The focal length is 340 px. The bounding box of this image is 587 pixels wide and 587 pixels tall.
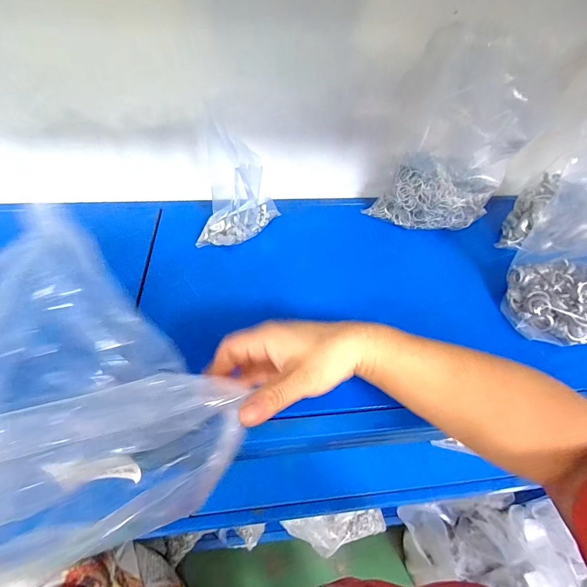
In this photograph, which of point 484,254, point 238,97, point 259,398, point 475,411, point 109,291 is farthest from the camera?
point 484,254

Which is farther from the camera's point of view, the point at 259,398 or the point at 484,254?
the point at 484,254

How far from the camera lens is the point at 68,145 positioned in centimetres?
49.1

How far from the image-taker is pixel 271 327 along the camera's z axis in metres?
0.272

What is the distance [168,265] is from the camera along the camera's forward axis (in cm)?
46.9

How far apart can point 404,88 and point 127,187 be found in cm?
43.5

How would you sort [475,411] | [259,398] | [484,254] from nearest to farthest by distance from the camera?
1. [259,398]
2. [475,411]
3. [484,254]

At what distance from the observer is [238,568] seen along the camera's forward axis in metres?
1.005

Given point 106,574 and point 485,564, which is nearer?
point 106,574

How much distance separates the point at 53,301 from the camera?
0.269 meters

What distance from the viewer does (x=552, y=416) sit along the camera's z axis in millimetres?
244

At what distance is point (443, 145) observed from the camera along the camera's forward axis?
18.68 inches

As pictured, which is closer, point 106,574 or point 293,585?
point 106,574

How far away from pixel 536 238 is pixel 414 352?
397 mm

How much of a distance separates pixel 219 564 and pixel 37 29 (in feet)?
4.069

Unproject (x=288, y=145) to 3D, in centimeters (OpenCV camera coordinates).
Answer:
(-0.8, -23.5, 54.4)

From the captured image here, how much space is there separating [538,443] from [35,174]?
0.683 metres

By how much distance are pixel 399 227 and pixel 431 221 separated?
5.0cm

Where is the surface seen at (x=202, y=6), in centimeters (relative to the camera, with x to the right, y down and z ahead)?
(-10.8, -34.0, 40.7)

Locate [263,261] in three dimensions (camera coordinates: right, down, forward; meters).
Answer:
(-0.044, -0.047, 0.492)

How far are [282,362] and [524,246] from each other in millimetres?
468

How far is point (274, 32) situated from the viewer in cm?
43.9

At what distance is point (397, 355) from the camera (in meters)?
0.267
